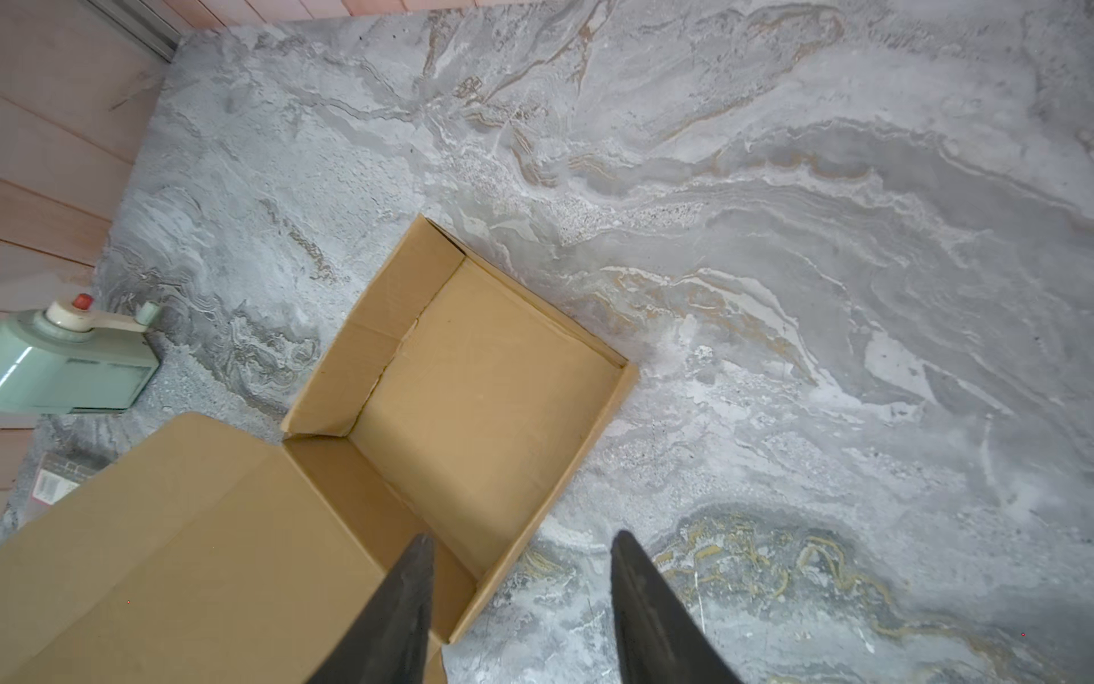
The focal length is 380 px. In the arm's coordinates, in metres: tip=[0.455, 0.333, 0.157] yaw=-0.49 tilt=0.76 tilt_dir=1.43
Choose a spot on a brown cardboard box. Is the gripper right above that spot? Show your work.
Brown cardboard box: at (207, 566)
Going straight down, the gripper lands at: (591, 482)
Error right in the image ≈ -0.189 m
Error up in the image ≈ -0.035 m
Image right, in the arm's axes = (cos(yaw), sin(yaw)) = (cos(-0.49), sin(-0.49)) = (0.882, -0.471)
Image up, in the arm's axes = (-sin(yaw), cos(yaw)) = (0.471, 0.882)
Move = error right × image right + error up × image up = -0.189 × (0.882, -0.471) + (-0.035) × (0.471, 0.882) = (-0.183, 0.058) m
Goal = tip + move = (0.455, 0.333) + (-0.183, 0.058) = (0.272, 0.391) m
Distance to move = √((-0.183)² + 0.058²) = 0.192 m
Lined up (within 0.02 m)? 0.192 ≥ 0.02, so no
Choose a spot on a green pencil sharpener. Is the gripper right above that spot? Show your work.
Green pencil sharpener: at (77, 357)
Going straight down, the gripper lands at: (591, 482)
Error right in the image ≈ -0.384 m
Error up in the image ≈ 0.082 m
Image right, in the arm's axes = (cos(yaw), sin(yaw)) = (cos(-0.49), sin(-0.49)) = (0.882, -0.471)
Image up, in the arm's axes = (-sin(yaw), cos(yaw)) = (0.471, 0.882)
Move = error right × image right + error up × image up = -0.384 × (0.882, -0.471) + 0.082 × (0.471, 0.882) = (-0.300, 0.253) m
Goal = tip + move = (0.455, 0.333) + (-0.300, 0.253) = (0.155, 0.586) m
Distance to move = √((-0.300)² + 0.253²) = 0.392 m
Lined up (within 0.02 m)? 0.392 ≥ 0.02, so no
